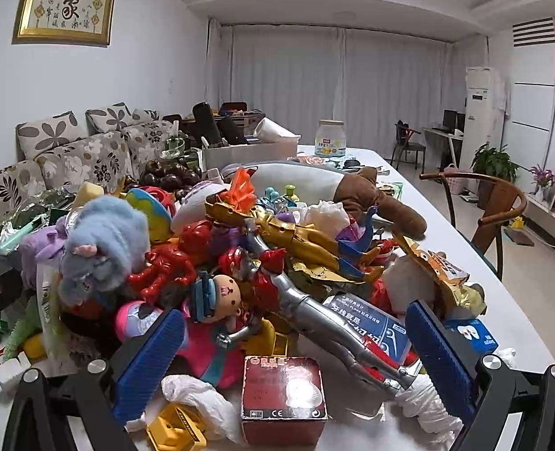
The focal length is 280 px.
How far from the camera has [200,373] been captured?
176 mm

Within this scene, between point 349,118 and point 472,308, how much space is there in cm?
451.9

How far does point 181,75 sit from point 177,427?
142.20 inches

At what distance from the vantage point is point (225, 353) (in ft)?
0.623

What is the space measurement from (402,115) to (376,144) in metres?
0.695

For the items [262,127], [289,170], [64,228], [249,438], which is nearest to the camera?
[249,438]

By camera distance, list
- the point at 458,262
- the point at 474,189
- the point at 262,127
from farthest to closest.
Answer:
the point at 474,189, the point at 262,127, the point at 458,262

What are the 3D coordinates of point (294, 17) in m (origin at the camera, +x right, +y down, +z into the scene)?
(0.204, -3.321, 3.455)

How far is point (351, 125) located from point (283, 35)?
1.942m

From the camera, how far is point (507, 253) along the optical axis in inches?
65.73

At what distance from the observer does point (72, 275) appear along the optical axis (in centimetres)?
14.7

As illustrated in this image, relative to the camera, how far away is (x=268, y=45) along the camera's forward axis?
3.853 m

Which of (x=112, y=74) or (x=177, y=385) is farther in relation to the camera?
(x=112, y=74)

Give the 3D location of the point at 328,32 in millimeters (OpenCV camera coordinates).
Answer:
(793, -3197, 3667)

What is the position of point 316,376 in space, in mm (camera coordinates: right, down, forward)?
(24, 97, 157)

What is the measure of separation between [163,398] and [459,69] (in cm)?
522.0

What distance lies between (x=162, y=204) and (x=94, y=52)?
2.235 m

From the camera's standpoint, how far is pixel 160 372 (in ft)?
0.273

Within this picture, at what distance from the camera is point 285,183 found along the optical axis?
1.707 feet

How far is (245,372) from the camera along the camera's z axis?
15.7 cm

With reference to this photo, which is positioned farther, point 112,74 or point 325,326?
point 112,74

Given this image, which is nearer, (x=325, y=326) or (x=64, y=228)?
(x=325, y=326)

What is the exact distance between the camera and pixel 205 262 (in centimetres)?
22.8
